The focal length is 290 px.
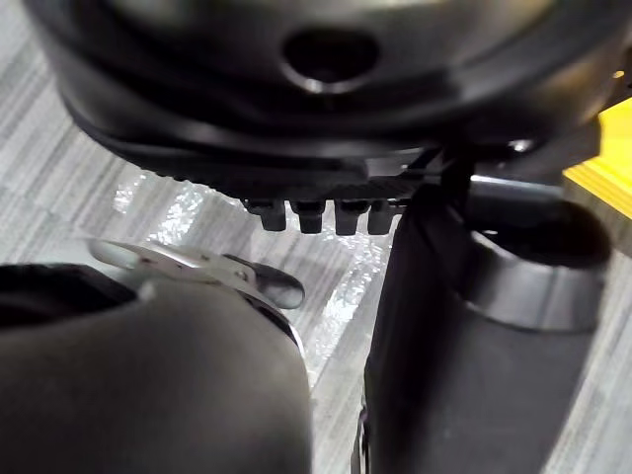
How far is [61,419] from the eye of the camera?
2.40 inches

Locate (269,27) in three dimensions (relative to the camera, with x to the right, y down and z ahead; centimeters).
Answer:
(-0.7, -2.6, 3.4)

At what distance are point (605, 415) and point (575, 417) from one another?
8.7 centimetres

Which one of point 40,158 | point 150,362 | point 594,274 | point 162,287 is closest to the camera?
point 594,274

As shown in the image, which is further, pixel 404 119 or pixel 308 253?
pixel 308 253

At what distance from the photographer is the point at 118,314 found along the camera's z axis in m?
0.074

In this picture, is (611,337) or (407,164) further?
(611,337)

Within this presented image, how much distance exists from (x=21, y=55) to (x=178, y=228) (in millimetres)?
436

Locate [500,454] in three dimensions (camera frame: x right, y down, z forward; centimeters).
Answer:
(2.9, 3.4, 4.9)

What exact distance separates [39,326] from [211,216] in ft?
1.734

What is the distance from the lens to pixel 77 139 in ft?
1.766

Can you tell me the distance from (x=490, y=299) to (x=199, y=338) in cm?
8.1

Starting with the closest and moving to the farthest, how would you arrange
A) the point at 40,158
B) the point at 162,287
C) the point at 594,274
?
the point at 594,274
the point at 162,287
the point at 40,158

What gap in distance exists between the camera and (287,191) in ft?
0.252

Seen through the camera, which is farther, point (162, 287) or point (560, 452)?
point (560, 452)

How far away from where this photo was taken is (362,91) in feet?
0.133

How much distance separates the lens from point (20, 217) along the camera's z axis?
1.756 feet

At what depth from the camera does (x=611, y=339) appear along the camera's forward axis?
2.171ft

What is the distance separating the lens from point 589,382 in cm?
66.2

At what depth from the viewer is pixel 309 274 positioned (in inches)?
22.86

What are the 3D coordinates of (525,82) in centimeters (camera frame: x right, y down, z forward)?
(2.5, -2.1, 3.7)

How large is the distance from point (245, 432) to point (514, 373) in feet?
0.319

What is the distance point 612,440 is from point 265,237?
0.941m
